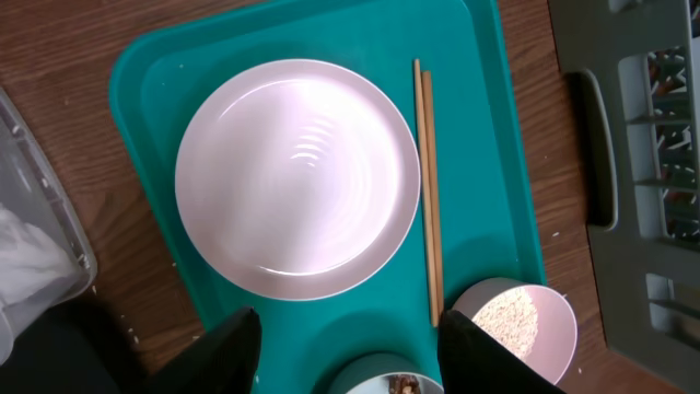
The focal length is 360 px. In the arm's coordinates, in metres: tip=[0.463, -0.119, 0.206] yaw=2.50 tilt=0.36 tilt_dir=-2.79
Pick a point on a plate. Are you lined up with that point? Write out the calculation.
Plate: at (298, 171)
Going straight down, the gripper lands at: (299, 201)
Error right in the picture ≈ -0.001 m
Error up in the picture ≈ 0.025 m
Picture right, in the arm's axes = (cos(yaw), sin(yaw)) = (cos(2.50), sin(2.50)) = (-0.801, 0.598)
Picture up, in the arm's axes = (-sin(yaw), cos(yaw)) = (-0.598, -0.801)
Move = error right * picture right + error up * picture up = -0.001 * (-0.801, 0.598) + 0.025 * (-0.598, -0.801) = (-0.014, -0.021) m
Target = tip + move = (0.463, -0.119) + (-0.014, -0.021) = (0.449, -0.140) m
Length of the move = sqrt((-0.014)^2 + (-0.021)^2) = 0.025 m
Lined up (within 0.02 m)? 0.025 >= 0.02, so no
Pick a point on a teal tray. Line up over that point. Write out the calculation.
Teal tray: at (365, 34)
Going straight down, the gripper lands at: (299, 201)
Error right in the picture ≈ 0.054 m
Error up in the picture ≈ 0.134 m
Picture right, in the arm's axes = (cos(yaw), sin(yaw)) = (cos(2.50), sin(2.50)) = (-0.801, 0.598)
Picture up, in the arm's axes = (-sin(yaw), cos(yaw)) = (-0.598, -0.801)
Move = error right * picture right + error up * picture up = 0.054 * (-0.801, 0.598) + 0.134 * (-0.598, -0.801) = (-0.123, -0.075) m
Target = tip + move = (0.463, -0.119) + (-0.123, -0.075) = (0.340, -0.194) m
Length of the move = sqrt((-0.123)^2 + (-0.075)^2) = 0.144 m
Lined up already (within 0.02 m)? 0.144 >= 0.02, so no
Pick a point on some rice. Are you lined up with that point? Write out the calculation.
Rice: at (506, 317)
Going straight down, the gripper lands at: (299, 201)
Error right in the picture ≈ 0.197 m
Error up in the picture ≈ -0.118 m
Picture right, in the arm's axes = (cos(yaw), sin(yaw)) = (cos(2.50), sin(2.50)) = (-0.801, 0.598)
Picture up, in the arm's axes = (-sin(yaw), cos(yaw)) = (-0.598, -0.801)
Move = error right * picture right + error up * picture up = 0.197 * (-0.801, 0.598) + (-0.118) * (-0.598, -0.801) = (-0.087, 0.212) m
Target = tip + move = (0.463, -0.119) + (-0.087, 0.212) = (0.376, 0.093) m
Length of the move = sqrt((-0.087)^2 + 0.212^2) = 0.229 m
Lined up (within 0.02 m)? 0.229 >= 0.02, so no
